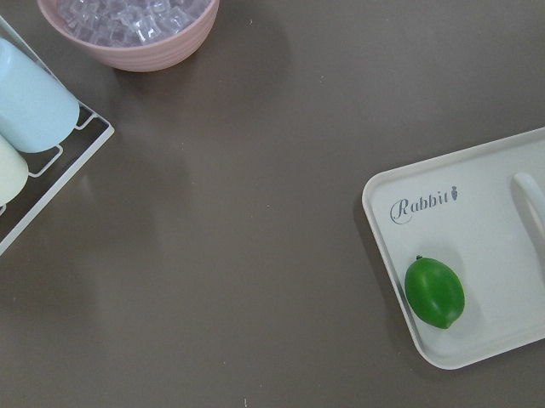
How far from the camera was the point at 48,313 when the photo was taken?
1.365ft

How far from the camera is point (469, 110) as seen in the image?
492mm

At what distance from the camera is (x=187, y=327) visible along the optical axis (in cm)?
41.5

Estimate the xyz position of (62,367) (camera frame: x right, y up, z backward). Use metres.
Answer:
(-0.214, -0.165, -0.402)

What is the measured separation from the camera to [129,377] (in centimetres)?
40.1

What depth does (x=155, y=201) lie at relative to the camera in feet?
1.481

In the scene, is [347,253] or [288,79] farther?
[288,79]

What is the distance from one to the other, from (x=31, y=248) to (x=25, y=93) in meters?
0.181

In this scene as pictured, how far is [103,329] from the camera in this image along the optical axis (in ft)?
1.354

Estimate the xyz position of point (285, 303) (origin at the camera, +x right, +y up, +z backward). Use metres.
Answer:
(0.014, -0.104, -0.424)

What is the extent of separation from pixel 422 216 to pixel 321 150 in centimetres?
13.9

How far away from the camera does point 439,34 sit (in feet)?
1.711

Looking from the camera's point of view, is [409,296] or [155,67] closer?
[409,296]

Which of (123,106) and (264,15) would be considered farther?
(264,15)

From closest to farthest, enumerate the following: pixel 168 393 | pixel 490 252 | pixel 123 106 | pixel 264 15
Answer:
1. pixel 168 393
2. pixel 490 252
3. pixel 123 106
4. pixel 264 15

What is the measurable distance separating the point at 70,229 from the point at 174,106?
187mm

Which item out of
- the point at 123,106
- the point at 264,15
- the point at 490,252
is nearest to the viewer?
the point at 490,252

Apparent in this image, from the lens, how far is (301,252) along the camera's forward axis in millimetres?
440

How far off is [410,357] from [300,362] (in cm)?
11.6

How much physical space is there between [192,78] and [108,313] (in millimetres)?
292

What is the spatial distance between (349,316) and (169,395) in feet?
0.660

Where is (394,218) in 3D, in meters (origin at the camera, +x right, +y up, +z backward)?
(0.139, -0.013, -0.452)

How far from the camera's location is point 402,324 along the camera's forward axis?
42.2 cm
